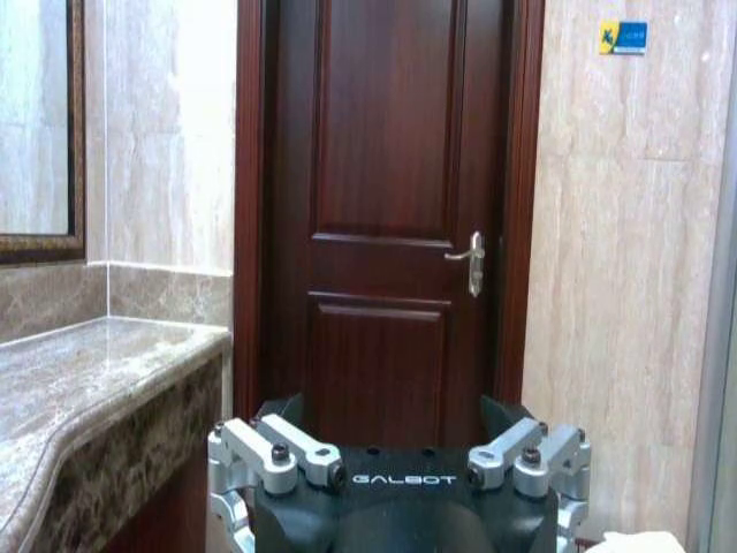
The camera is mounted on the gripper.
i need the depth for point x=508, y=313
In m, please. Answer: 0.986 metres
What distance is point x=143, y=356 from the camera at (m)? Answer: 0.766 metres
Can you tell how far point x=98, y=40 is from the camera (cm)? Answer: 101.7 centimetres
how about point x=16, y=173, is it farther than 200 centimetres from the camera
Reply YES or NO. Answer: NO
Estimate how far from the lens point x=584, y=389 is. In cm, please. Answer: 99.8 centimetres
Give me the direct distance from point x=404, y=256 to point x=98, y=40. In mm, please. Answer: 957 millimetres
